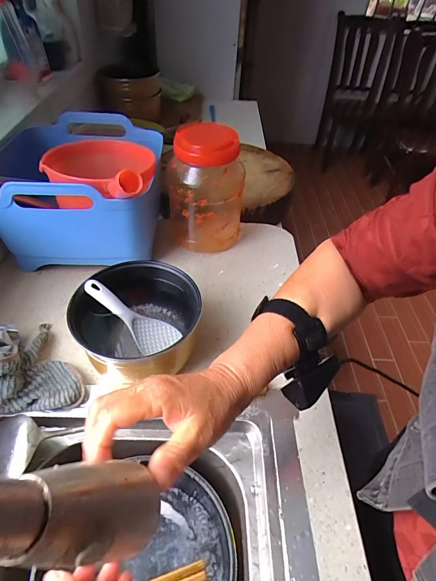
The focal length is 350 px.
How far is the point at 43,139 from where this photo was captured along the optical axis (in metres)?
0.784

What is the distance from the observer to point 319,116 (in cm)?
254.7

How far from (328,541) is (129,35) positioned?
1.580 metres

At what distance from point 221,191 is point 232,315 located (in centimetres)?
22.9

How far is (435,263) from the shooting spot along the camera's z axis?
300mm

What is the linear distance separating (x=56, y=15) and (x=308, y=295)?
1.346m

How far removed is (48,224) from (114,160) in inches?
8.71

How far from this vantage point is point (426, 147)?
93.05 inches

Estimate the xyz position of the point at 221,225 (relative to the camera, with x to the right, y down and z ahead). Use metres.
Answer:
(0.007, -0.130, 0.708)

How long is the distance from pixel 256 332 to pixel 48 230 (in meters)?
0.445

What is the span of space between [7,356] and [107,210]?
10.29 inches

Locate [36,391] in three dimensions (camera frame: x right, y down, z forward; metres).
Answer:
(-0.257, 0.143, 0.497)

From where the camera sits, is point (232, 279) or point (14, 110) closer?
point (232, 279)

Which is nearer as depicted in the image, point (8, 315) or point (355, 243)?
point (355, 243)

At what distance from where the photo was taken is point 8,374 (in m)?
0.476

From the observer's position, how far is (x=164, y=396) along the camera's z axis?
26.5 centimetres

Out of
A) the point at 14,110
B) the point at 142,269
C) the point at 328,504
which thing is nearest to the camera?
the point at 328,504

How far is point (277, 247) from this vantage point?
775mm

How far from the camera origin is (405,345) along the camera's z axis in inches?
62.76

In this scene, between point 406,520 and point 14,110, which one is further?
point 14,110

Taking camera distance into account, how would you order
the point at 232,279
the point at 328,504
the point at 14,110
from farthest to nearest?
the point at 14,110 > the point at 232,279 > the point at 328,504

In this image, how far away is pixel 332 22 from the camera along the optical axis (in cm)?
215.0

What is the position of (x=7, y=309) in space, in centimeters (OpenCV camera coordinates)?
(-36.5, 3.2, 61.0)
